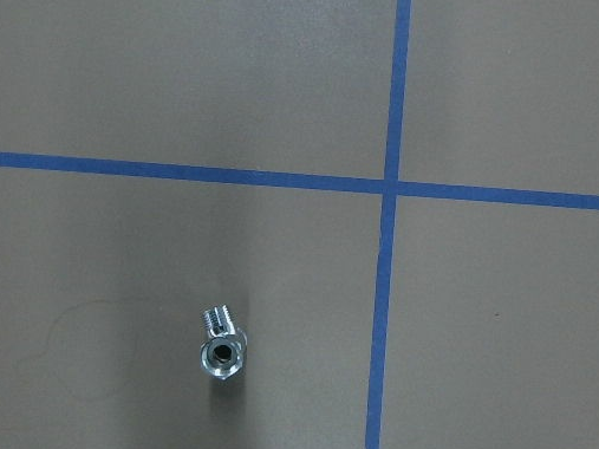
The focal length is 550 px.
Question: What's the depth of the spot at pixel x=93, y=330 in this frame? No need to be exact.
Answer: 15 in

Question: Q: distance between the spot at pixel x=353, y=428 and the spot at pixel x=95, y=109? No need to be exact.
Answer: 11 in

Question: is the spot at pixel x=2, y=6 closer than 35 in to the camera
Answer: yes

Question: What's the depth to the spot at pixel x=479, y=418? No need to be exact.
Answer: 15 in

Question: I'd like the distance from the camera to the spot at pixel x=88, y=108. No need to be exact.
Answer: 15 in

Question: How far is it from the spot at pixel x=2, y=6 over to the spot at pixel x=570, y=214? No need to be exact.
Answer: 17 in

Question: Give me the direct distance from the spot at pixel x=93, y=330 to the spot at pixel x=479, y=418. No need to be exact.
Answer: 11 in

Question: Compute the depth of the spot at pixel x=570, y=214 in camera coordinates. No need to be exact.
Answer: 15 in

